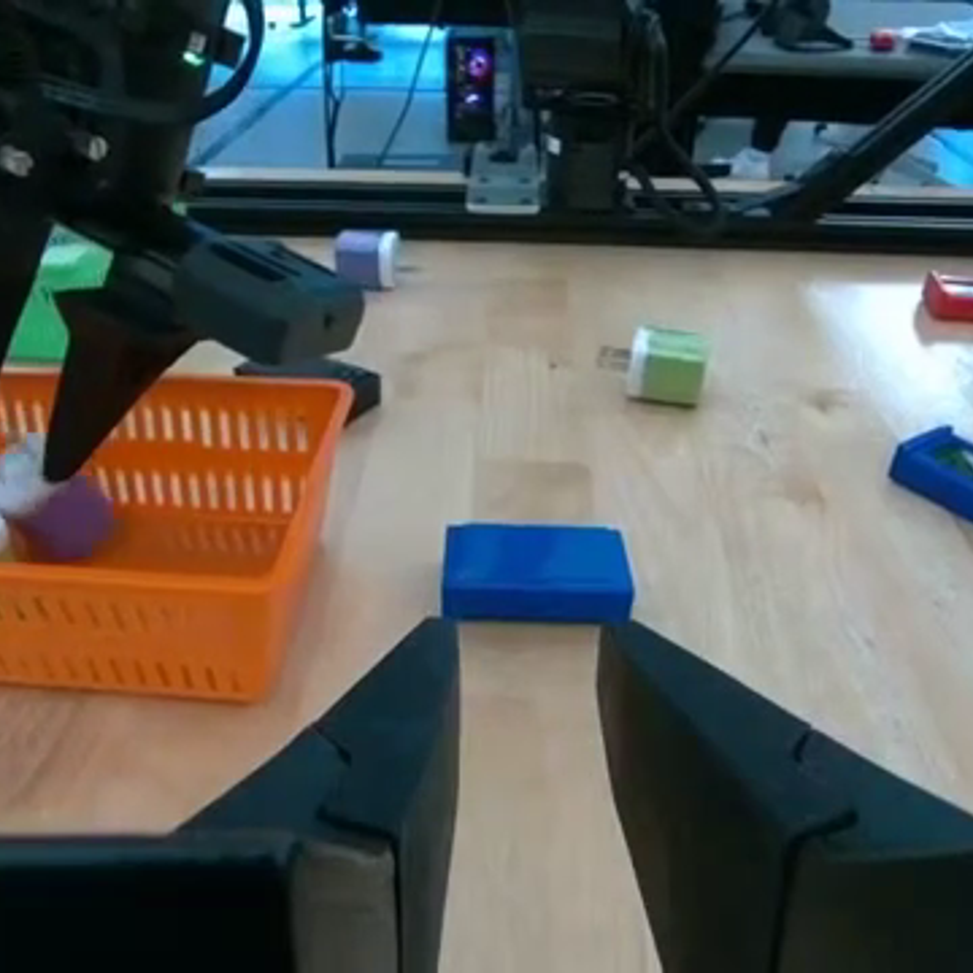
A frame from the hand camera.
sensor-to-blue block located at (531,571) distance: 28.7 cm
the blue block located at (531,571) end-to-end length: 6.1 cm
